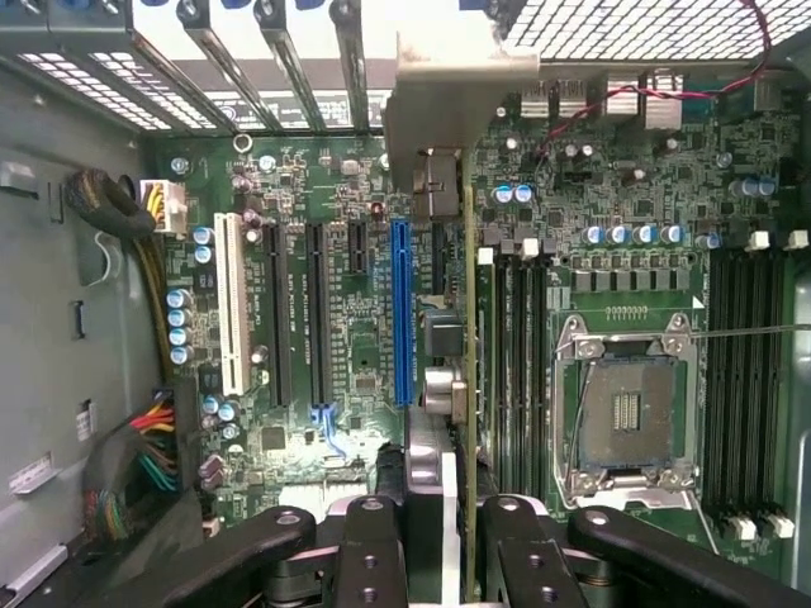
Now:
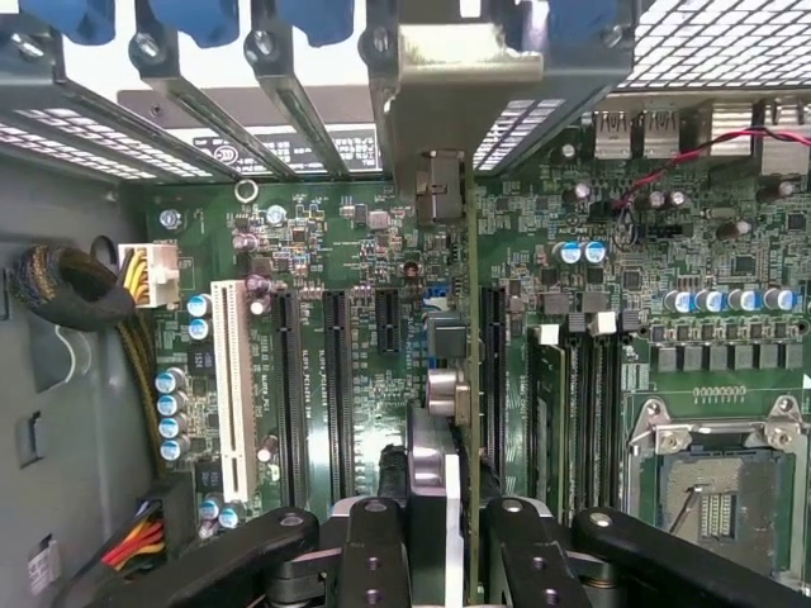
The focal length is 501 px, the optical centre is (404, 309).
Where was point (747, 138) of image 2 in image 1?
[634, 101]
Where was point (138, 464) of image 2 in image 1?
[151, 367]
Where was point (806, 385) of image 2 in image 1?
[695, 305]
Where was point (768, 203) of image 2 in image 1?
[662, 157]
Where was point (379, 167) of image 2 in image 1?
[351, 124]
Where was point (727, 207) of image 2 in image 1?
[630, 160]
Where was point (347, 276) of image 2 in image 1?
[325, 214]
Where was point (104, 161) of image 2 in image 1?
[134, 108]
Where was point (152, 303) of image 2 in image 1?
[167, 228]
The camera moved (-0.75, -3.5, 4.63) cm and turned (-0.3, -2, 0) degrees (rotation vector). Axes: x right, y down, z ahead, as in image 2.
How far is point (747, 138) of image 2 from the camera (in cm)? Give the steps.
Match in image 1: (634, 101)
Lens distortion: small
With the camera's turn undone = (634, 101) rotated by (0.3, 2, 0) degrees = (656, 94)
Parallax in x = 656 - 747 = -91 px
Pixels from centre = 656 - 404 = 252 px
Depth = (focal length × move right - pixels from centre × move ahead) / parallax = (501 × (-0.75) - 252 × 4.63) / (-91) = (-375.75 - 1166.76) / (-91) = -1542.51 / (-91) = 17.0 cm
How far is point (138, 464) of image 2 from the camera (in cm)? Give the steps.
Match in image 1: (151, 367)
Lens distortion: small
With the camera's turn undone = (151, 367) rotated by (0.3, 2, 0) degrees = (173, 363)
Parallax in y = 363 - 464 = -101 px
Pixels from centre = 363 - 309 = 54 px
Depth = (focal length × move down - pixels from centre × move ahead) / parallax = (501 × (-3.5) - 54 × 4.63) / (-101) = (-1753.5 - 250.02) / (-101) = -2003.52 / (-101) = 19.8 cm
